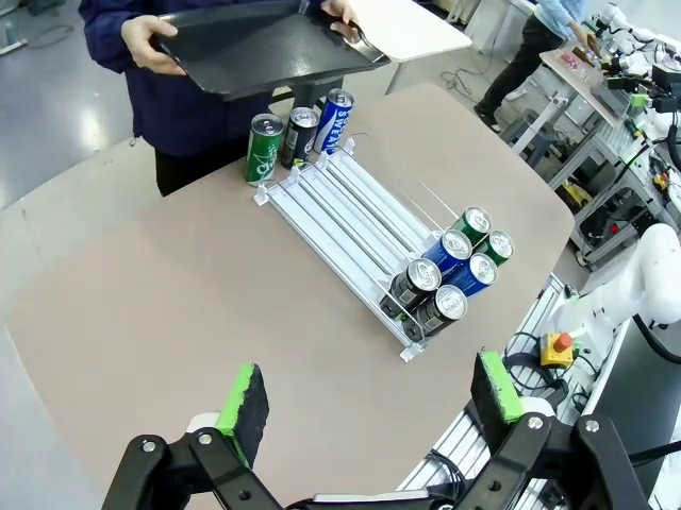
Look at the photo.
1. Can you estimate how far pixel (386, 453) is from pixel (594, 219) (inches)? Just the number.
97.9
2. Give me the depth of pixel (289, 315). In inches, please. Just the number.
22.9
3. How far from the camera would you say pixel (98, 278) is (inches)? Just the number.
19.9
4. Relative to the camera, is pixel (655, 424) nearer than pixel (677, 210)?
Yep.
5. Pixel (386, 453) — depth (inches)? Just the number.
20.8
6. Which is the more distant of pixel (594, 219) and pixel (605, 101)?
pixel (594, 219)
